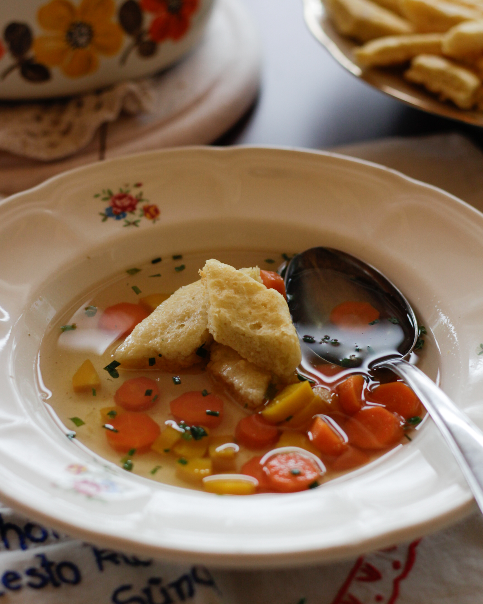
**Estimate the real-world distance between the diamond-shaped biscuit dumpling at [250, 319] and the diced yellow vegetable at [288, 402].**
I'd say 36 mm.

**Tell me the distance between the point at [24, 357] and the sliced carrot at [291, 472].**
Roughly 111 mm in a straight line.

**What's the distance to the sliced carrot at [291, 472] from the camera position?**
Around 306 mm.

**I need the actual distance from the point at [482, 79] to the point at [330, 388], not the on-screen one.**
Straight line: 171 mm.

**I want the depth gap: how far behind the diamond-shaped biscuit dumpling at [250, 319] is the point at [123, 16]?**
About 71 mm.

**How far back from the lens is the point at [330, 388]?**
I'd say 336 mm.

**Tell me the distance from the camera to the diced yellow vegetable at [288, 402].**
Maybe 322 mm.

